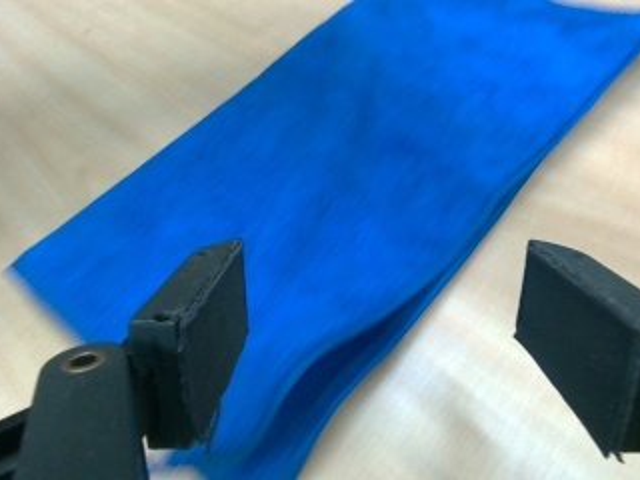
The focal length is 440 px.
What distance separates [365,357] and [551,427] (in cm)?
6.4

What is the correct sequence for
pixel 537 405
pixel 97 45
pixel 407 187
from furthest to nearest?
pixel 97 45 > pixel 407 187 > pixel 537 405

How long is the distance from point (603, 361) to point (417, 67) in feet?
0.653

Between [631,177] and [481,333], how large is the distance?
0.102 metres

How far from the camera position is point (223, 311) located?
3.38 inches

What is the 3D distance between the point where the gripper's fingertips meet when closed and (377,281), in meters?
0.058

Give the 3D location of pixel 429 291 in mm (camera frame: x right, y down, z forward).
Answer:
(42, 20, 164)

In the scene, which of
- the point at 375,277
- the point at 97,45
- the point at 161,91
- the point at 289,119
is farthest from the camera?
the point at 97,45

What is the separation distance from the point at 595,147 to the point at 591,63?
0.192 ft

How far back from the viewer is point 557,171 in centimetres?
18.8

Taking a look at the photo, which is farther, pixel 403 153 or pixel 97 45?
pixel 97 45

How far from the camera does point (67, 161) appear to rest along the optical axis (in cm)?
23.1

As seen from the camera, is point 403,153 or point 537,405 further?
point 403,153

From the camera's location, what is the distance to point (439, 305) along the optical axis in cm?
16.2

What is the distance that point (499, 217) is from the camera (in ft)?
0.585

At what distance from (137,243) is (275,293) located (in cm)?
6.9

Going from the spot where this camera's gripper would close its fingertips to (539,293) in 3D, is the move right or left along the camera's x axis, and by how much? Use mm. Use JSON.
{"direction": "right", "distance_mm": 31}

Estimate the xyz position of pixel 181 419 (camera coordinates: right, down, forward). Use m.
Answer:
(-0.022, 0.028, 0.069)

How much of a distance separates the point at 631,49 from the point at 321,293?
0.209 meters

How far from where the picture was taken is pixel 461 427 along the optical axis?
5.46 inches

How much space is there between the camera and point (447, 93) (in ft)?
0.717

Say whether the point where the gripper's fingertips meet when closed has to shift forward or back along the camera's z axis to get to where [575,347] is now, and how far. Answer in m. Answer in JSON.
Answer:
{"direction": "back", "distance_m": 0.034}

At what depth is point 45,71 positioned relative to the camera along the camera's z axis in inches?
10.94

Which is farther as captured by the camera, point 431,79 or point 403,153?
point 431,79

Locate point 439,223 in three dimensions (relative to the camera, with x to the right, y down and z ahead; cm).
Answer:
(5.0, -0.7, 17.7)

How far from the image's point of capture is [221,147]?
0.220 metres

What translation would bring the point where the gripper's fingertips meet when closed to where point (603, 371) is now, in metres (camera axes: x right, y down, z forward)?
(0.032, 0.014, -0.041)
